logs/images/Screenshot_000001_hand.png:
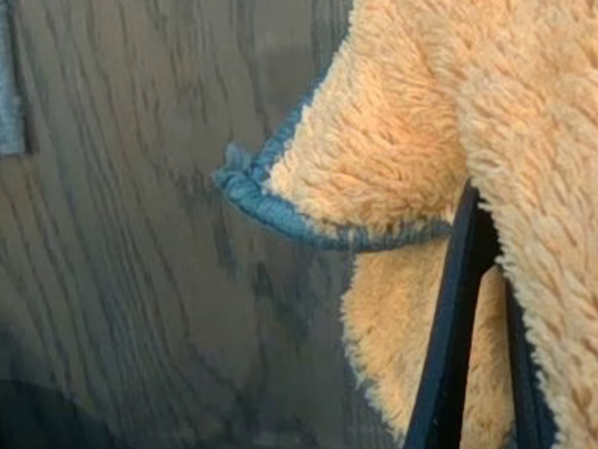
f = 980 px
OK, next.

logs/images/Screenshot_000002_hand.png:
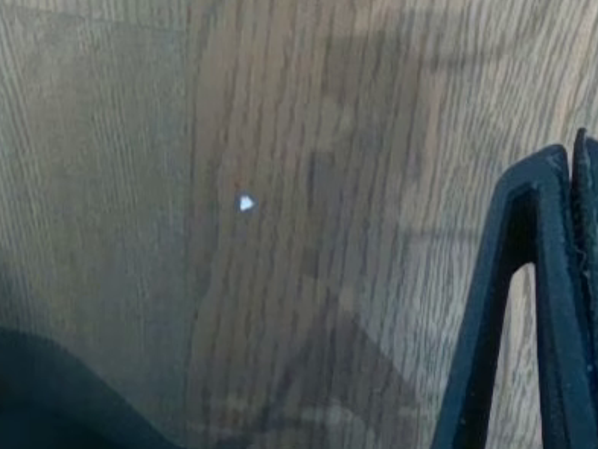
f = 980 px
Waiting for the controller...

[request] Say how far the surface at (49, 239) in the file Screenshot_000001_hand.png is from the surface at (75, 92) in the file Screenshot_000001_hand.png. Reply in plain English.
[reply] 8.4 centimetres or so.
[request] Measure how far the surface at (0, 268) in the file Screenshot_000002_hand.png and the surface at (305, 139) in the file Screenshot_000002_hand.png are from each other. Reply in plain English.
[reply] About 18.8 centimetres, straight-line.
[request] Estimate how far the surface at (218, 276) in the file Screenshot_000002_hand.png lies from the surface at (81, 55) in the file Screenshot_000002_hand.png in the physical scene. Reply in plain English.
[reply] It comes to 12.9 centimetres.
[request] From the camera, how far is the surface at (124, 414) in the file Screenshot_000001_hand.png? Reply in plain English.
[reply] About 57.4 centimetres from the camera.
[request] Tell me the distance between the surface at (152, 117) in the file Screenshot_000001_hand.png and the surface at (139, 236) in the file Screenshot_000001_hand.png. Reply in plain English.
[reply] roughly 6.6 centimetres
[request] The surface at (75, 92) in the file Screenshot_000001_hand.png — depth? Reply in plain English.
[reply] Approximately 49.5 centimetres.
